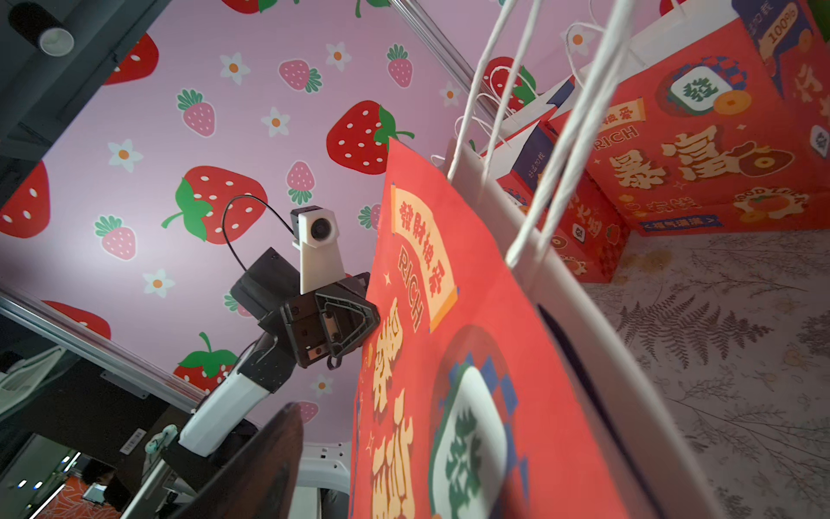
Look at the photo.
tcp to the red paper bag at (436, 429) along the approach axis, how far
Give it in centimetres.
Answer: 0.7
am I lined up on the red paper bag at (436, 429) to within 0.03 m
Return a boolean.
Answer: True
